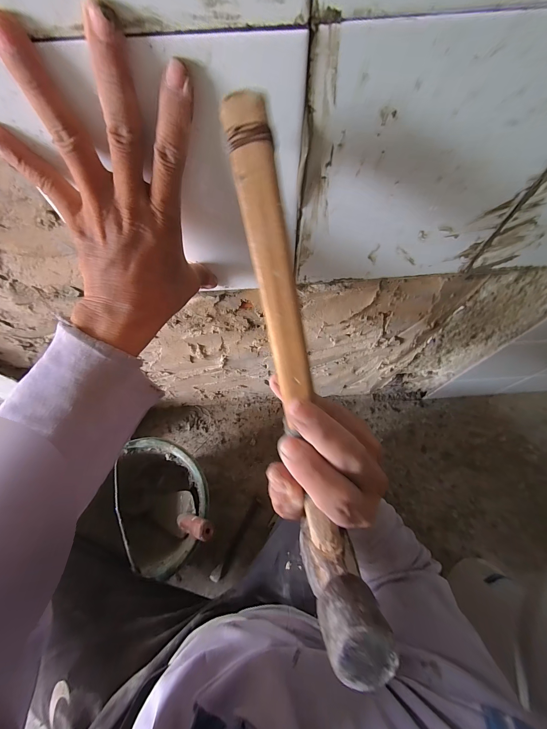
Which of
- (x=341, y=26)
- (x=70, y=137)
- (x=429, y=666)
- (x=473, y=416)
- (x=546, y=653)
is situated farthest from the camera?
(x=473, y=416)

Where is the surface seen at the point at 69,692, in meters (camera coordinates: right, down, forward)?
(-0.250, 0.402, 0.341)

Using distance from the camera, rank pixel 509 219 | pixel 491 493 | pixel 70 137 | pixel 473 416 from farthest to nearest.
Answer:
pixel 473 416 > pixel 491 493 > pixel 509 219 > pixel 70 137

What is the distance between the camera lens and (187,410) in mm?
807

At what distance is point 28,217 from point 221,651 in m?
0.479

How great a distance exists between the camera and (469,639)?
0.809 feet

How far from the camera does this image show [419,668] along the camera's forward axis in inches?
8.53

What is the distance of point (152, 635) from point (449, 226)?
2.135ft

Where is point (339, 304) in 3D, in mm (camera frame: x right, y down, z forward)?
(93, -84, 390)

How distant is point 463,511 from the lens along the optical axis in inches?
28.16

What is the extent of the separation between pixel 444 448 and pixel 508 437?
7.88 inches

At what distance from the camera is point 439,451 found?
0.766 metres

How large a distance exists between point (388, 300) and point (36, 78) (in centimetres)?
37.5

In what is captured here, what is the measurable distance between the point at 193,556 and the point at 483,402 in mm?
884

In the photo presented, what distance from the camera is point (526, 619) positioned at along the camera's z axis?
1.281 ft

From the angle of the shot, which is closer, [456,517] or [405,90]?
[405,90]

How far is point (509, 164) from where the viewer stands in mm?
220

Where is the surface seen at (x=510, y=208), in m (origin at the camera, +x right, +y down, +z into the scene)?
(0.213, -0.141, 0.251)

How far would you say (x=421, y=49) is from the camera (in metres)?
0.156

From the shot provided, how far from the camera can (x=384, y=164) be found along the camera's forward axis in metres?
0.210

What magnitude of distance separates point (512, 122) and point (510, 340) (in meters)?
0.437

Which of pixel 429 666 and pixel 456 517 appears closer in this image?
pixel 429 666

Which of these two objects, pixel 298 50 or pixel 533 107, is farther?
pixel 533 107
